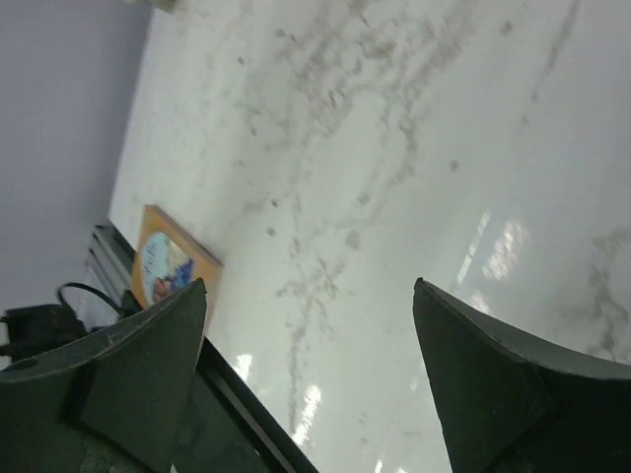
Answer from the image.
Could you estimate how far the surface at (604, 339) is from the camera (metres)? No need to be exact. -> 0.17 m
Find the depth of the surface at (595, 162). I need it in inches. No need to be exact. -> 7 in
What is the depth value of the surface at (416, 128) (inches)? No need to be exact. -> 10 in
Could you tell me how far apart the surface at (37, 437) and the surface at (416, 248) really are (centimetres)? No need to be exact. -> 21 cm
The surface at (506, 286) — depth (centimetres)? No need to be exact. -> 20 cm
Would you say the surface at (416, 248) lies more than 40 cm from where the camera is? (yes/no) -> No
